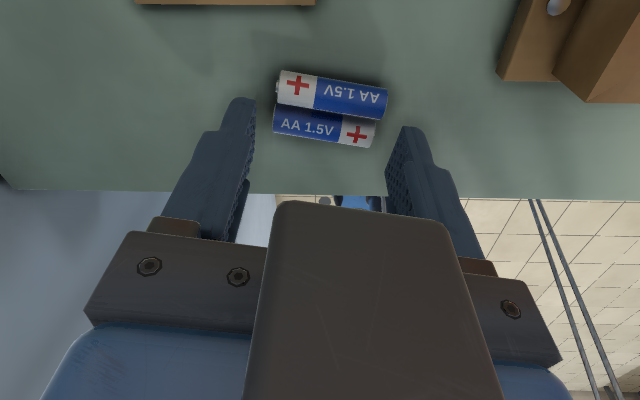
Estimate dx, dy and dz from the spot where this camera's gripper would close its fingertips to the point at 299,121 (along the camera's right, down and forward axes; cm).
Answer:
(-1.2, -0.8, 0.0)

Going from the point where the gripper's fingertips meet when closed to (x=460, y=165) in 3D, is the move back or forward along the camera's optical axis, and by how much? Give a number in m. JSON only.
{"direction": "forward", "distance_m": 0.031}

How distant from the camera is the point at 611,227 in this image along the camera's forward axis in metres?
1.382

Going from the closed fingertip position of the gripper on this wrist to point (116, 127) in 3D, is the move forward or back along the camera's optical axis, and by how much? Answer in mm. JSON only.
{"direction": "forward", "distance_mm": 20}

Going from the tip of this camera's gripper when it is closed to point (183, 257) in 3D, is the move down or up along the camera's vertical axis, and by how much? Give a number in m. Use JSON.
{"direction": "down", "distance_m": 0.041}

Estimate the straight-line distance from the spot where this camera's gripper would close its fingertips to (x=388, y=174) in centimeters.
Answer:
3.4

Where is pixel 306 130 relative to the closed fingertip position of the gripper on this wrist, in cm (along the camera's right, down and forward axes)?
(-0.9, -0.4, 0.2)

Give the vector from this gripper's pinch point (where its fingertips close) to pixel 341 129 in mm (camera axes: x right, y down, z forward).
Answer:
(8, -5, 2)

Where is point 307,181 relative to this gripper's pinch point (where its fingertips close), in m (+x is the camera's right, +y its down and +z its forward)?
(-0.010, 0.018, 0.042)

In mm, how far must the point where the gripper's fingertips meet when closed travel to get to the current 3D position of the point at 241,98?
42

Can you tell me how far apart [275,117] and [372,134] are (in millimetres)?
47

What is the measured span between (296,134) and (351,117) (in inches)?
1.10

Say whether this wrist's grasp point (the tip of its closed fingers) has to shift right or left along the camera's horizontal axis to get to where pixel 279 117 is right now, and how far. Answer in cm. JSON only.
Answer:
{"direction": "left", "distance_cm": 2.1}

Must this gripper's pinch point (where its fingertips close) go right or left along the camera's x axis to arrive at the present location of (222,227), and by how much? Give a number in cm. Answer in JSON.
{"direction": "left", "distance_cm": 3.0}

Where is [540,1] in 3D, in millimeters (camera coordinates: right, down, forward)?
(81, -73, 121)

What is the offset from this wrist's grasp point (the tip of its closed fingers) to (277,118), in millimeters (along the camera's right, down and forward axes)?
(-22, -9, -1)

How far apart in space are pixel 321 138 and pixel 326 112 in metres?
0.013

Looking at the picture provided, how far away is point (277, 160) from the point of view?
0.188 metres

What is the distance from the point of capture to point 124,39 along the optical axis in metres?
0.144

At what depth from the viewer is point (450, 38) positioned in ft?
0.460
